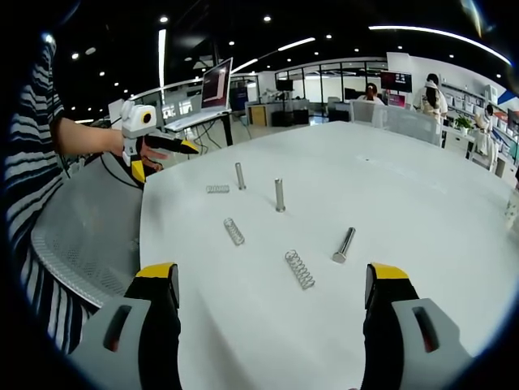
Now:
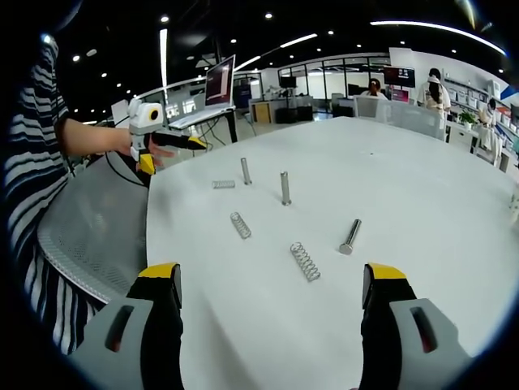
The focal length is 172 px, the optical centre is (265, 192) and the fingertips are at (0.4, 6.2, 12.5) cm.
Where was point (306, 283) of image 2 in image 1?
[300, 291]
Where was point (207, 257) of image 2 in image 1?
[200, 262]
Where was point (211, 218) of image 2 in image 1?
[204, 223]
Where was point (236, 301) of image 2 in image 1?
[231, 306]
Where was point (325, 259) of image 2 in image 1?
[319, 267]
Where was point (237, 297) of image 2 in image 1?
[232, 303]
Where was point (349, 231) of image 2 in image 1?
[343, 240]
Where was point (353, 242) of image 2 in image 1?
[346, 251]
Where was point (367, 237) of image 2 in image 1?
[361, 245]
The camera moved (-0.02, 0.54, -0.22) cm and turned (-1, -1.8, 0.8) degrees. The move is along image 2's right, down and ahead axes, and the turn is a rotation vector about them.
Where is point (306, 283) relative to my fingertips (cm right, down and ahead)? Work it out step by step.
Match in image 1: (300, 291)
Lens distortion: too large to triangulate
Estimated depth ≈ 16.4 cm
Right of the camera ≈ 4.4 cm
Down from the camera ≈ 9.9 cm
From the fingertips = (right, down, depth) − fingertips = (4.4, 9.9, 16.4) − (0.4, 6.2, 12.5) = (4.0, 3.7, 3.9) cm
Between the fingers? no
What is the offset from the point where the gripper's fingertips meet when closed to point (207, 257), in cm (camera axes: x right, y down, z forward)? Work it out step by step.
Match in image 1: (200, 262)
Lens distortion: too large to triangulate
Estimated depth ≈ 21.4 cm
Right of the camera ≈ -8.0 cm
Down from the camera ≈ 8.8 cm
From the fingertips = (right, down, depth) − fingertips = (-8.0, 8.8, 21.4) − (0.4, 6.2, 12.5) = (-8.4, 2.6, 8.9) cm
Between the fingers? no
